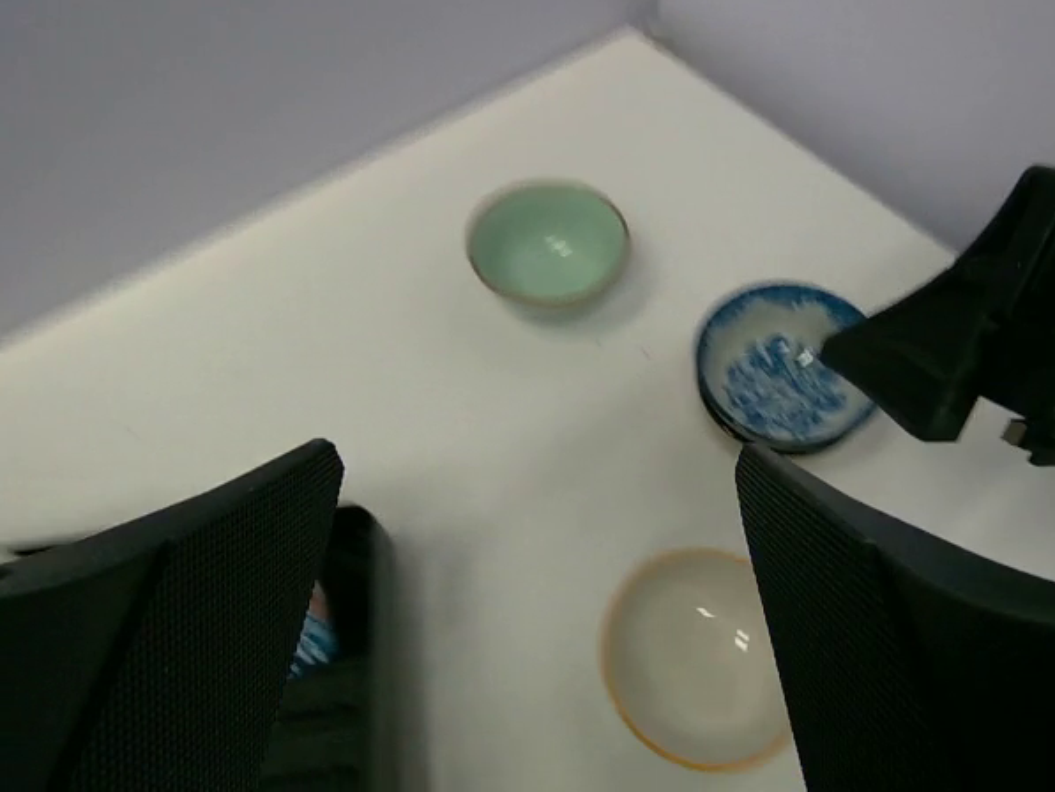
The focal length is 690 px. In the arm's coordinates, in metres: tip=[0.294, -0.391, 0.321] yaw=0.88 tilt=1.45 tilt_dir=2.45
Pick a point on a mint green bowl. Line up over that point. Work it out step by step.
Mint green bowl: at (548, 243)
Where the gripper would land: (552, 682)
Error right in the image ≈ -0.009 m
Error up in the image ≈ 0.318 m
Image right, in the arm's axes = (cos(yaw), sin(yaw)) = (cos(0.88), sin(0.88)) = (0.637, 0.771)
Image up, in the arm's axes = (-sin(yaw), cos(yaw)) = (-0.771, 0.637)
Move = error right × image right + error up × image up = -0.009 × (0.637, 0.771) + 0.318 × (-0.771, 0.637) = (-0.251, 0.196) m
Goal = tip + move = (0.294, -0.391) + (-0.251, 0.196) = (0.043, -0.195) m
Length of the move = √((-0.251)² + 0.196²) = 0.318 m
Already lined up (within 0.02 m)? 0.318 ≥ 0.02, so no
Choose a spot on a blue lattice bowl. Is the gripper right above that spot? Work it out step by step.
Blue lattice bowl: at (767, 389)
Where the gripper would land: (552, 682)
Error right in the image ≈ 0.144 m
Error up in the image ≈ 0.182 m
Image right, in the arm's axes = (cos(yaw), sin(yaw)) = (cos(0.88), sin(0.88)) = (0.637, 0.771)
Image up, in the arm's axes = (-sin(yaw), cos(yaw)) = (-0.771, 0.637)
Move = error right × image right + error up × image up = 0.144 × (0.637, 0.771) + 0.182 × (-0.771, 0.637) = (-0.049, 0.227) m
Goal = tip + move = (0.294, -0.391) + (-0.049, 0.227) = (0.245, -0.164) m
Length of the move = √((-0.049)² + 0.227²) = 0.232 m
Lined up (within 0.02 m)? 0.232 ≥ 0.02, so no
